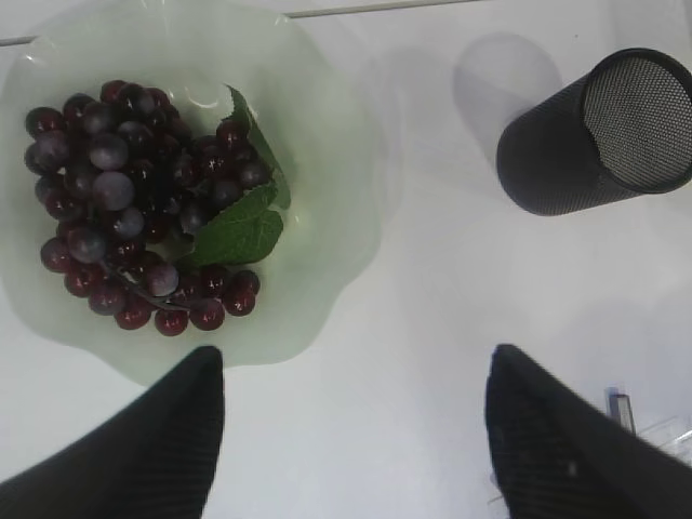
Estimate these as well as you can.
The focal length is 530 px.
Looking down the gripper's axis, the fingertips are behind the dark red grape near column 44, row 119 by 17.3 cm.
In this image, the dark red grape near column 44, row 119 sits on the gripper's left.
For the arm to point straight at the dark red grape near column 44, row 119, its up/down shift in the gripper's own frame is 3.3 cm up.
